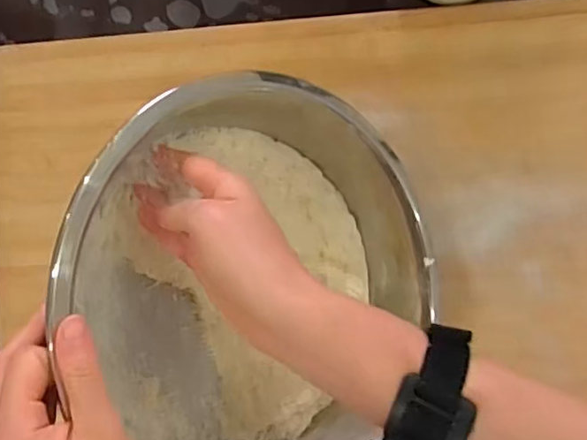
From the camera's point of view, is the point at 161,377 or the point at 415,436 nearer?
the point at 415,436

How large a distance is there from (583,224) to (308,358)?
334 millimetres

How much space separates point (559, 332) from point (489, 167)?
0.498ft

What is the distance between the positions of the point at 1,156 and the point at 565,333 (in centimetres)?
54.2

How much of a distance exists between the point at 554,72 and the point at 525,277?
0.179 m

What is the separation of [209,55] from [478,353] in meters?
0.356

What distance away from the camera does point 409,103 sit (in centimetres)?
53.7

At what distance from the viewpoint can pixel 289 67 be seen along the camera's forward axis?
55.4cm

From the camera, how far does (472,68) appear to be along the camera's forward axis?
526mm

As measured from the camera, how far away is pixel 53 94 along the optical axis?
0.591m

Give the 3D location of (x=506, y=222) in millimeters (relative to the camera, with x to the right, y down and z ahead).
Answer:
(184, 0, 533)

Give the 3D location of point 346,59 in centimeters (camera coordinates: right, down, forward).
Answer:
(4.8, -14.6, 54.3)

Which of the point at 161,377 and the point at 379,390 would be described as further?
the point at 161,377

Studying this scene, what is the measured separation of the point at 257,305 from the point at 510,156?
314 mm

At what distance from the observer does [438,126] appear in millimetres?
533

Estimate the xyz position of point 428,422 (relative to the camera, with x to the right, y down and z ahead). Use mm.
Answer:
(62, 92, 291)

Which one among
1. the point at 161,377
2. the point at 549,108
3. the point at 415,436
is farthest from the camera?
the point at 549,108

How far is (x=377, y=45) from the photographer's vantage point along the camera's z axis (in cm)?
53.5

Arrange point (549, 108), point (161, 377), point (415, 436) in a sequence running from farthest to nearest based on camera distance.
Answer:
point (549, 108) > point (161, 377) > point (415, 436)

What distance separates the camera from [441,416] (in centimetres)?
29.0

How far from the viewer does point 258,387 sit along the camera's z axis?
1.589 feet

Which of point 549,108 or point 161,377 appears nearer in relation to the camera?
point 161,377

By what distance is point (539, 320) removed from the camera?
0.534 metres
